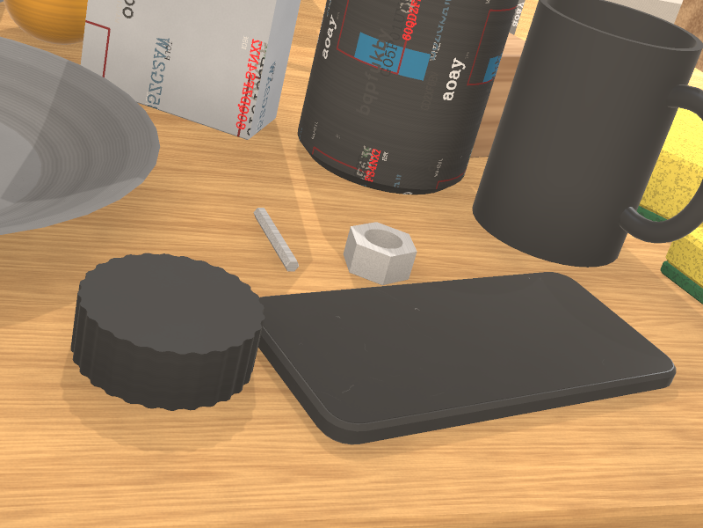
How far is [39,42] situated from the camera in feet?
1.846

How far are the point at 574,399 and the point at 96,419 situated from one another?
0.546 feet

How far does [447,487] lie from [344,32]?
0.781ft

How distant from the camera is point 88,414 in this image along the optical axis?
0.984 ft

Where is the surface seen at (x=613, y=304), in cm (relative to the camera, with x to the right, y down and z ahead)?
(11.5, 1.8, 44.5)

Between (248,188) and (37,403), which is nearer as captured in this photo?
(37,403)

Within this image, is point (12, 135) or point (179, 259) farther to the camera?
point (12, 135)

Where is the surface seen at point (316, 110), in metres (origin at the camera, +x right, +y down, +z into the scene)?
(-0.017, -0.074, 0.492)

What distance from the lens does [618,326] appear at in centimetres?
41.1

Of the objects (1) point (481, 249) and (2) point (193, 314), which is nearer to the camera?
(2) point (193, 314)

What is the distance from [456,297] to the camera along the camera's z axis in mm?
399

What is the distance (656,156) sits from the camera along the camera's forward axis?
461 mm

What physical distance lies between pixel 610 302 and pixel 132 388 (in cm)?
22.9

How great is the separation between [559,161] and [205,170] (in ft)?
0.524

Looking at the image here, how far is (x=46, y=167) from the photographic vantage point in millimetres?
422

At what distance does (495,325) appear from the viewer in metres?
0.387

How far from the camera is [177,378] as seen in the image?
305 millimetres
